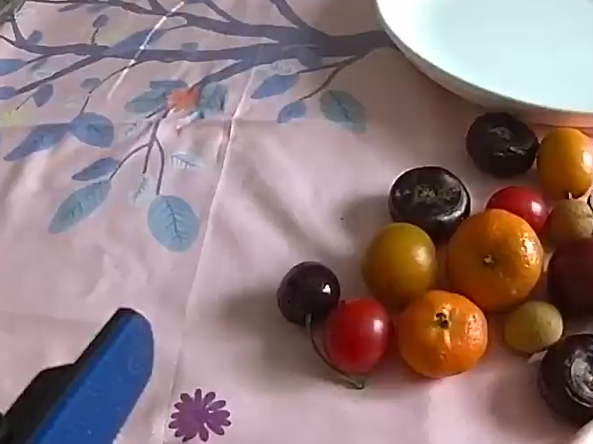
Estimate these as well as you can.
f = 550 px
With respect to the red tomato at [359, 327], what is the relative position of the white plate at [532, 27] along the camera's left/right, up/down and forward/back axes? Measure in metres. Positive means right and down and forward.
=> [+0.129, -0.170, +0.192]
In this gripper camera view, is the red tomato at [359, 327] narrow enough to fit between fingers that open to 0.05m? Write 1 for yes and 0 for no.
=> 1
